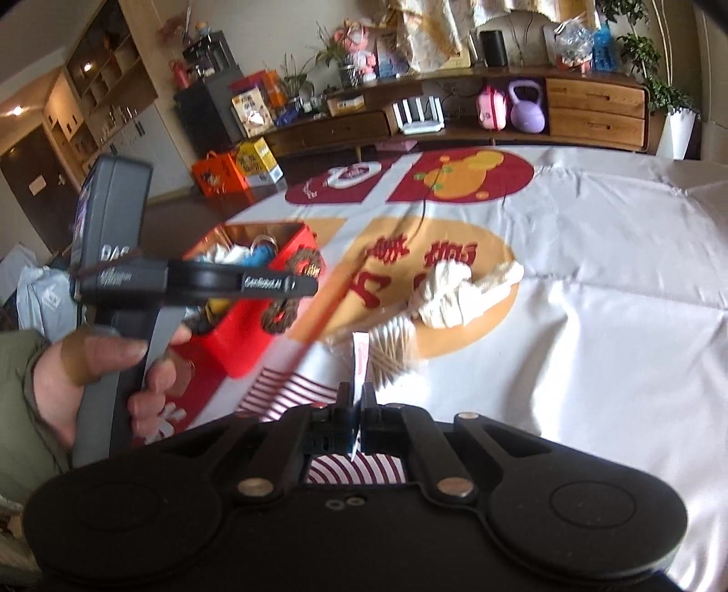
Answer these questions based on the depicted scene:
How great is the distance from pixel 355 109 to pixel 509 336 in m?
1.849

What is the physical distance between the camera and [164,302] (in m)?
0.170

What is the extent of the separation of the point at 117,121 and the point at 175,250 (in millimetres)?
2469

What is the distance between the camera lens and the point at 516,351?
0.257 metres

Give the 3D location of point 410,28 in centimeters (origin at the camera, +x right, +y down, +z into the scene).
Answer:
(28.0, -146.8, 129.4)

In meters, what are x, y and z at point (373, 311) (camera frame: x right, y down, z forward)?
(0.017, 0.000, 0.337)

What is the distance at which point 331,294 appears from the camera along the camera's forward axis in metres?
0.376

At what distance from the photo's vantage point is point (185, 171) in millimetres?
2582

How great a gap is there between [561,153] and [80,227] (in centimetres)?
65.5

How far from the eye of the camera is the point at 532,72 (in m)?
1.149

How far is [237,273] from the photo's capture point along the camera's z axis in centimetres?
17.7

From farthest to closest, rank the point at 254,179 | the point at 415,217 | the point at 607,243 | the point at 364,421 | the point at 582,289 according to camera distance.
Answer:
the point at 254,179
the point at 415,217
the point at 607,243
the point at 582,289
the point at 364,421

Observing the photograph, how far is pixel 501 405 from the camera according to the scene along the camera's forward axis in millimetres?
228

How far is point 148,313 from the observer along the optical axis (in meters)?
0.176

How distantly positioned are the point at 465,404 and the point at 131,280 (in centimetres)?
23.4

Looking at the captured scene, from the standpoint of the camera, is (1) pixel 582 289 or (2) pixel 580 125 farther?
(2) pixel 580 125

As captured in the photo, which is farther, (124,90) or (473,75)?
(124,90)

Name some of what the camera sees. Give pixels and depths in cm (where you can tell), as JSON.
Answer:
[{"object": "thin white packet", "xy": [358, 364]}, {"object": "tin", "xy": [246, 328], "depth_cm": 31.7}, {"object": "towel", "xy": [455, 292], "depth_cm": 27.4}]
